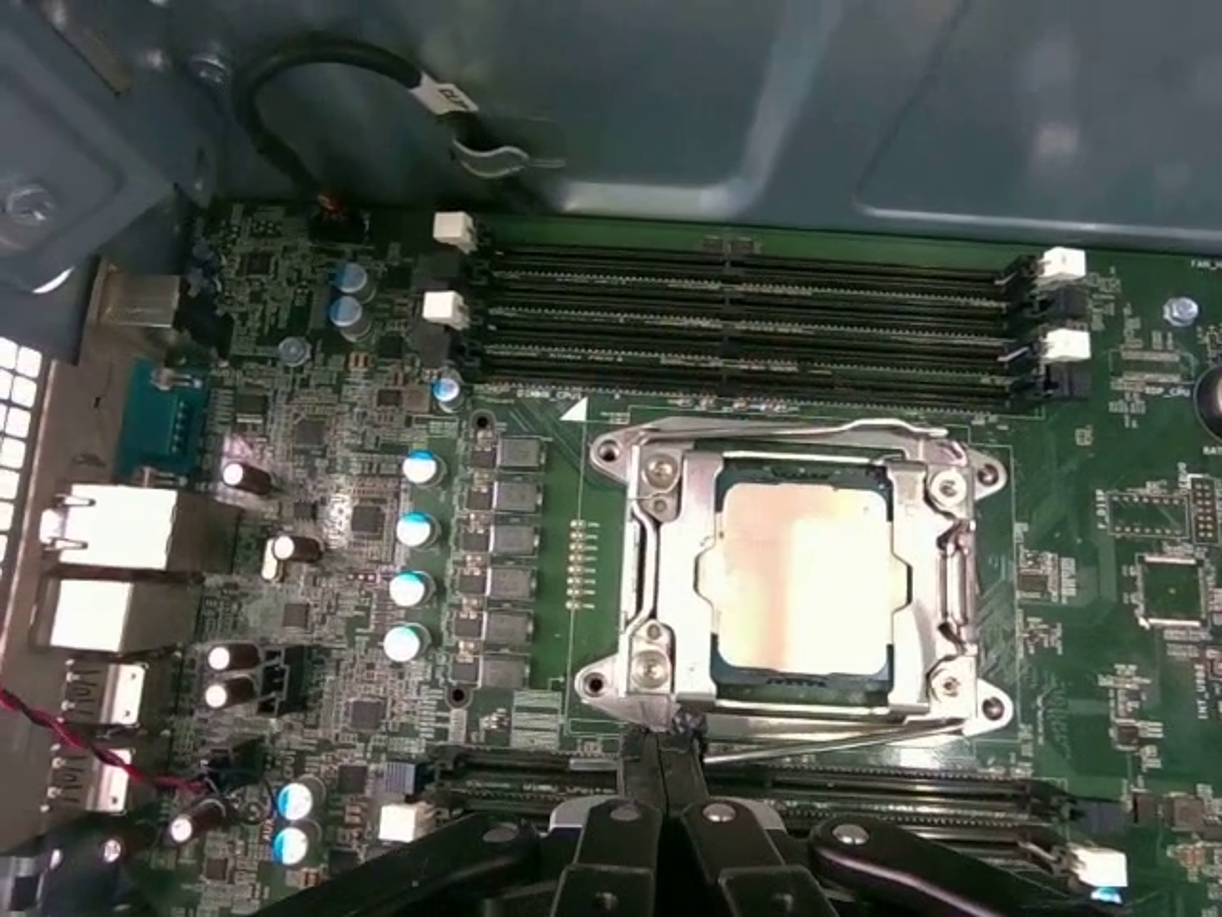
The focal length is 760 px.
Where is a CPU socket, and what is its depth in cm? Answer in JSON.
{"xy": [799, 587], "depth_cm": 17.6}
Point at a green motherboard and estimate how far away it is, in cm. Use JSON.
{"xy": [1096, 564], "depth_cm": 18.6}
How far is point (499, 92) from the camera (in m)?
0.160
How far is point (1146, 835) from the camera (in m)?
0.175
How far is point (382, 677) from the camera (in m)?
0.180
